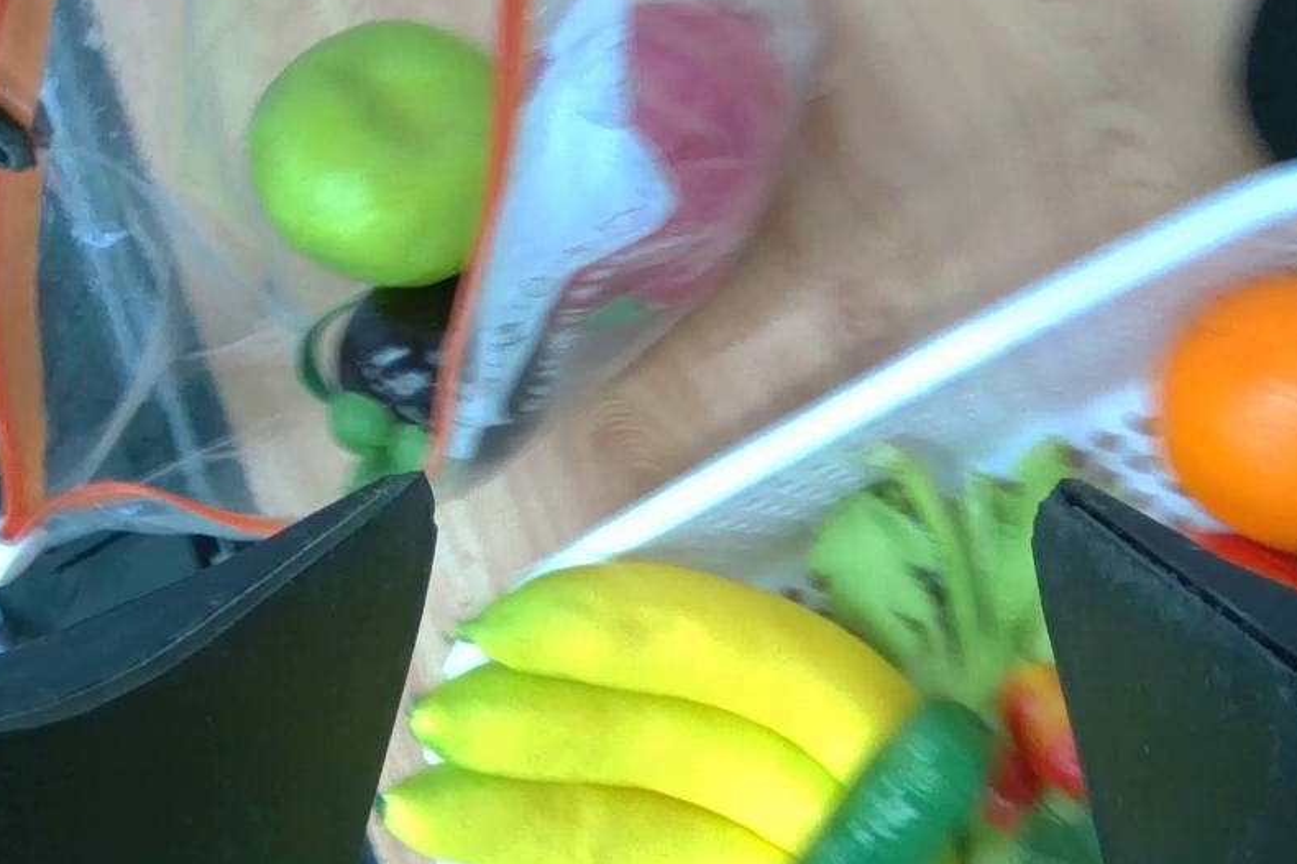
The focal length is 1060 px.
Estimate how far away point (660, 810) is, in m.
0.325
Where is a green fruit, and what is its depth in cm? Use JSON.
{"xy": [368, 128], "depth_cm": 27.2}
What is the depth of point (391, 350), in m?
0.292
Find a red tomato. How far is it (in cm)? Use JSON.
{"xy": [1031, 695], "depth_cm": 29.2}
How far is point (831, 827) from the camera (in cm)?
29.2
